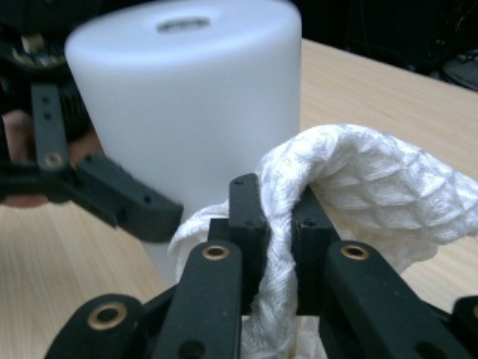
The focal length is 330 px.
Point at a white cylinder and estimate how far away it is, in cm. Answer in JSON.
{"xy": [185, 65], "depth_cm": 8.9}
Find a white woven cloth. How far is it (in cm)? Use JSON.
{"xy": [404, 205], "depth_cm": 10.0}
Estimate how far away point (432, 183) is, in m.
0.096
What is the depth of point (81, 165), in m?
0.110
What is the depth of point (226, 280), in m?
0.062
